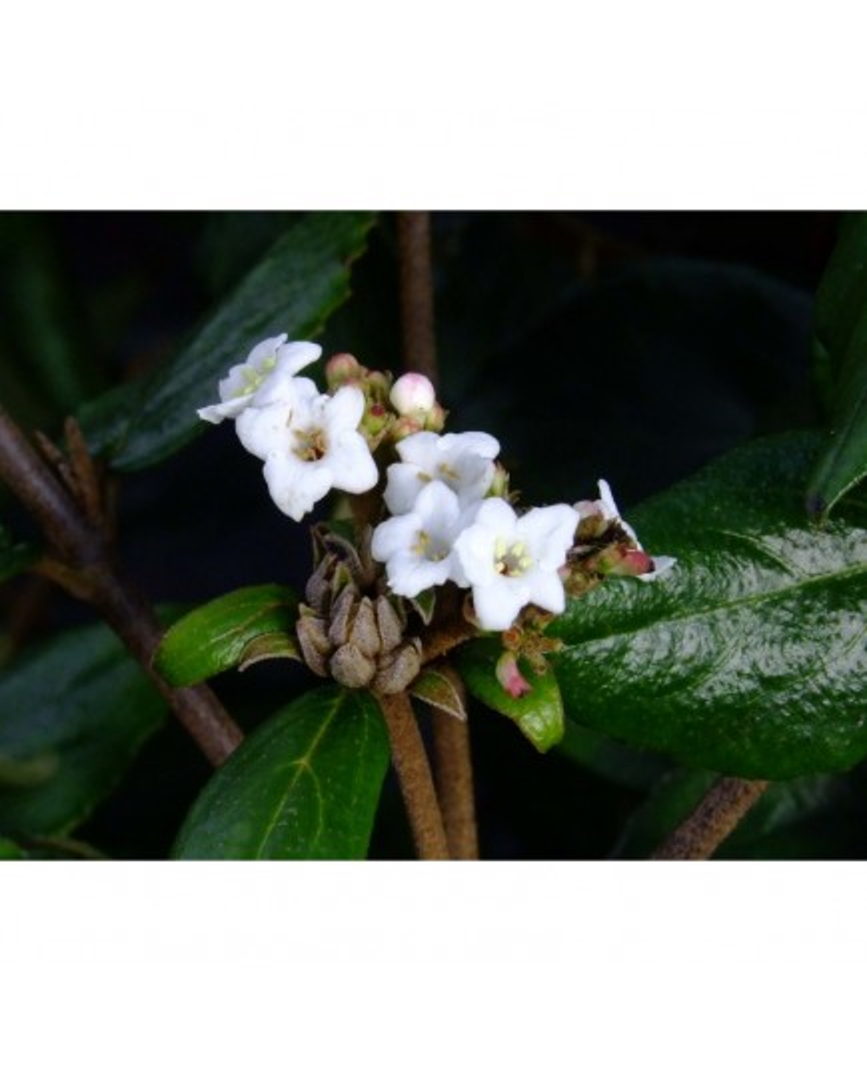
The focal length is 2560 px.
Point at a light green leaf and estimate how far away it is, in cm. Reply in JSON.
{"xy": [296, 786], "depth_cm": 28.6}
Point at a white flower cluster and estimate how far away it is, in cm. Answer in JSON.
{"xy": [414, 488], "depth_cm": 27.9}
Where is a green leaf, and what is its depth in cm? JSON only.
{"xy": [230, 340], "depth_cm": 35.8}
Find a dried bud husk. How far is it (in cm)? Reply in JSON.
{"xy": [354, 622], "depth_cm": 27.9}
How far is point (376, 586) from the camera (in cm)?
28.2
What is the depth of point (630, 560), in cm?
27.8
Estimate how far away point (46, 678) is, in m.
0.374
